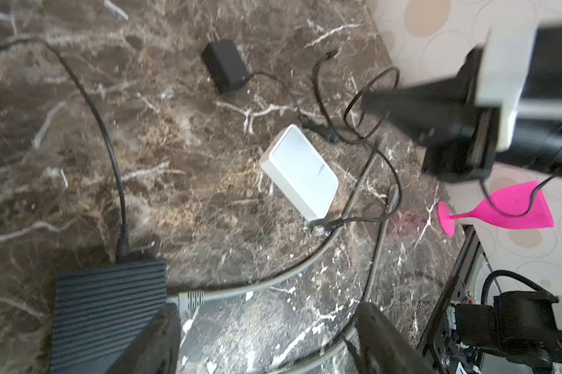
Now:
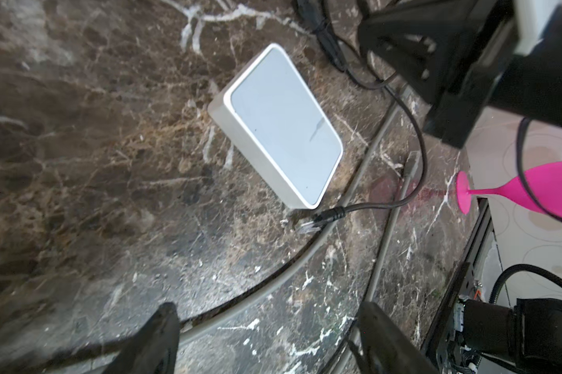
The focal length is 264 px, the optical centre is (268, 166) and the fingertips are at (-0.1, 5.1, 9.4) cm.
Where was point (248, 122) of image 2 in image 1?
[281, 168]
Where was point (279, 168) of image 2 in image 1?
[300, 193]
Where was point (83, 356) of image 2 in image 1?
[211, 288]
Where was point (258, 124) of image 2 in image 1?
[286, 169]
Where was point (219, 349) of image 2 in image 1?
[274, 301]
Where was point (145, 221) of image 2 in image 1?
[233, 221]
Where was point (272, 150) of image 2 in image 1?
[295, 183]
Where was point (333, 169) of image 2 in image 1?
[333, 196]
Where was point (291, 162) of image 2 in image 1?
[306, 190]
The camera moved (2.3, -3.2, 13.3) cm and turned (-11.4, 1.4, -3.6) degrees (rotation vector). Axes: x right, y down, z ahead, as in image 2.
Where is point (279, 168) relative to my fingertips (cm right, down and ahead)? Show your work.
In image 1: (300, 193)
Lens distortion: small, but non-square pixels can throw off triangulation
Depth by eye ~ 18.0 cm
Right of the camera = (x - centre x) * depth / focal length = (279 - 268) * 18.0 / 264 = 0.8 cm
Down from the camera = (y - centre y) * depth / focal length = (168 - 166) * 18.0 / 264 = 0.1 cm
Offset = (right, down, depth) - fingertips = (0.8, 0.1, 18.0) - (-0.1, 5.1, 9.4) = (0.9, -5.0, 8.6) cm
Between the fingers? no
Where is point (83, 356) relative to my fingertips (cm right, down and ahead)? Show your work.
In image 1: (211, 288)
Lens distortion: small
Corrected for the turn = (211, 288) rotated by (11.4, -1.4, 3.6) degrees = (203, 226)
Disparity in y = 226 - 356 = -130 px
Pixels from centre = 226 - 166 = 60 px
Depth = (focal length * move down - pixels from centre * move ahead) / disparity = (264 * (-3.2) - 60 * 13.3) / (-130) = (-844.8 - 798) / (-130) = -1642.8 / (-130) = 12.6 cm
Right of the camera ~ -8.8 cm
Down from the camera ~ 8.5 cm
Offset = (right, down, depth) - fingertips = (-8.8, 8.5, 12.6) - (-0.1, 5.1, 9.4) = (-8.7, 3.4, 3.2) cm
Between the fingers? no
